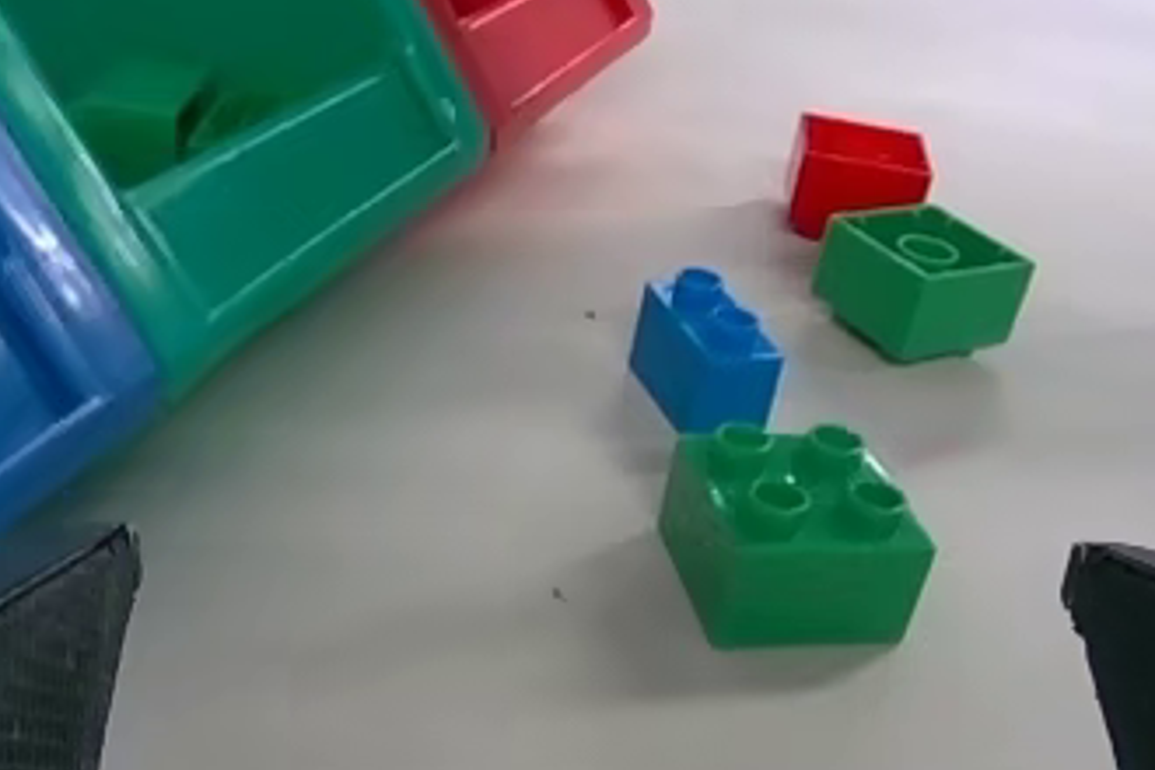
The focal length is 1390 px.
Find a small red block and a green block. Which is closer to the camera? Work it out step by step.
Small red block: at (848, 166), depth ≈ 33.5 cm
Green block: at (803, 551), depth ≈ 20.4 cm
Depths: 20.4 < 33.5
Closer: green block
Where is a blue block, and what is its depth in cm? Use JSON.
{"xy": [701, 358], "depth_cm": 25.3}
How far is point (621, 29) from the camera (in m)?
0.369
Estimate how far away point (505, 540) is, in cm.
22.6
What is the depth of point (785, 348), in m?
0.296
